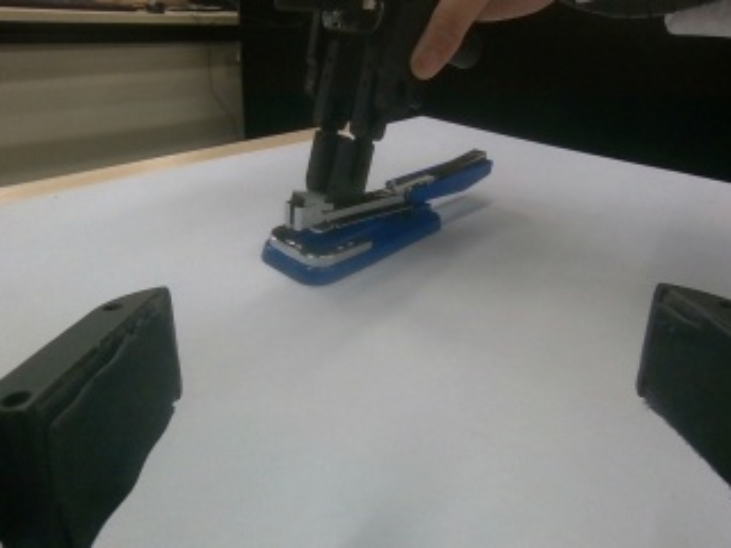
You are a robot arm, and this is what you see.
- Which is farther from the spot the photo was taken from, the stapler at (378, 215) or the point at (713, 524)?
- the stapler at (378, 215)
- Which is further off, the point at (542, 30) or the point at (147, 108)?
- the point at (147, 108)
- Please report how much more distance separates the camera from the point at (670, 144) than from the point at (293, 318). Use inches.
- 19.0 inches
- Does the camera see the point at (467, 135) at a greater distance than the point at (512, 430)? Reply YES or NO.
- YES
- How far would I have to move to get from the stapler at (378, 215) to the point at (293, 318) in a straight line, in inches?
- 4.1 inches
